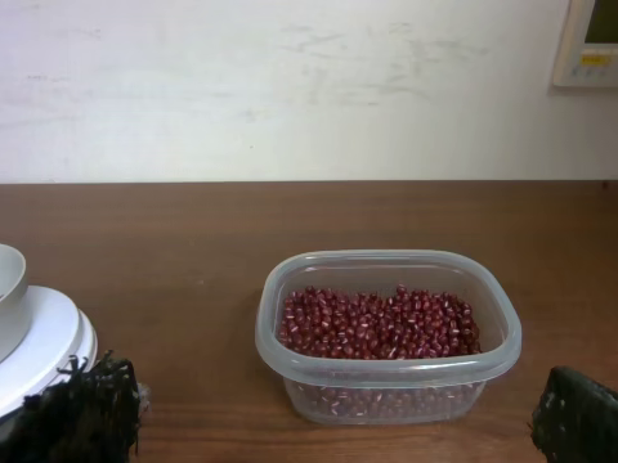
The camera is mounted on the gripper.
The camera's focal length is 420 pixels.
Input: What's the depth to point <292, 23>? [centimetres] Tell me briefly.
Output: It's roughly 52.4 cm from the lens.
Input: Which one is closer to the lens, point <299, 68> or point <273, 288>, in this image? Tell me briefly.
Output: Point <273, 288>, I think.
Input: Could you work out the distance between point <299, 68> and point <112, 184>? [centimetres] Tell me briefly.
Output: Roughly 31.9 cm.
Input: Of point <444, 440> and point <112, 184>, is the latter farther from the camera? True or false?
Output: True
